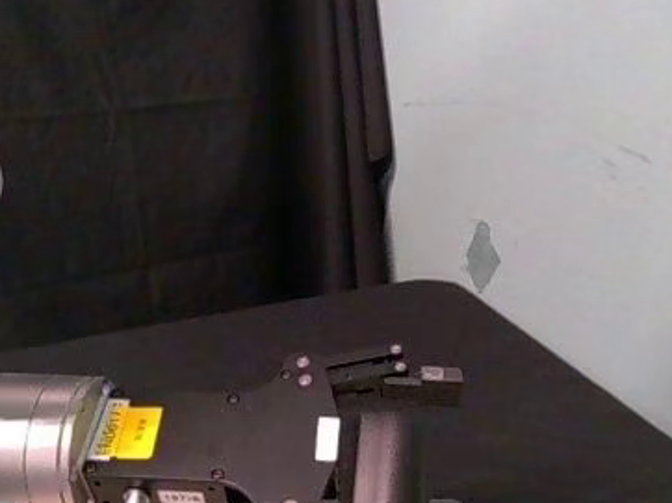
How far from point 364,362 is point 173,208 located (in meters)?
0.683

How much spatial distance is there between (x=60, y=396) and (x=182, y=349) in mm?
353

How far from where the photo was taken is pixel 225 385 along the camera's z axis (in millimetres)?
574

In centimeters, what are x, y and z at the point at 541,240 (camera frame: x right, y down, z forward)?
(17.7, -0.9, 62.7)

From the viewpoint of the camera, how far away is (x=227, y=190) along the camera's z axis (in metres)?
0.966

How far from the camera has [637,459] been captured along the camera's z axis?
45.6cm

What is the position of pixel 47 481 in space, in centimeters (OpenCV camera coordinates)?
(-10.8, 8.6, 27.0)

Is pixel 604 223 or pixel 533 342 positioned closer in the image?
pixel 604 223

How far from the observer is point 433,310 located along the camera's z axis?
682 mm

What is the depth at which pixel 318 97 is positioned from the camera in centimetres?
89.5

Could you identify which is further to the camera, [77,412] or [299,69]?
[299,69]

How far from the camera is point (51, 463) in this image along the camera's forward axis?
0.883ft

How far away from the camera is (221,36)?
90.9cm

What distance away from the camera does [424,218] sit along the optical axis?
2.824 feet

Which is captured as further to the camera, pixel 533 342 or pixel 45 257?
pixel 45 257

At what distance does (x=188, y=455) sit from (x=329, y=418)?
0.055 metres

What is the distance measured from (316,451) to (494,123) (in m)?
0.478

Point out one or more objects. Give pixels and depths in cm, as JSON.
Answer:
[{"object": "marker", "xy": [381, 500], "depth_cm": 15.0}]
